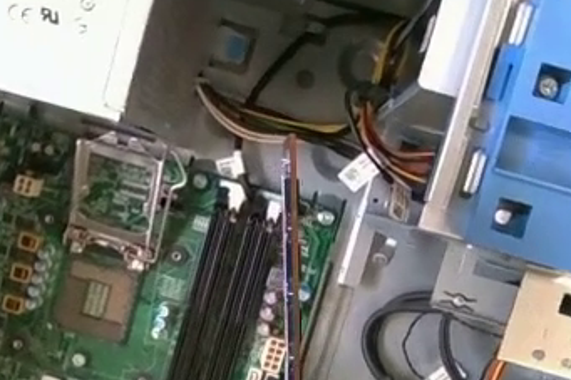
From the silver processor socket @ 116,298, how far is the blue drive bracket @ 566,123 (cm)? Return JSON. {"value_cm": 25.2}
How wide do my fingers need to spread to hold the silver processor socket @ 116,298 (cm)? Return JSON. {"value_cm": 4.2}
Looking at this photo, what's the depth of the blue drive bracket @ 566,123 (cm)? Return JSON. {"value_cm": 20.4}
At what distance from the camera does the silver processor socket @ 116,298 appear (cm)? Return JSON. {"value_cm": 37.3}
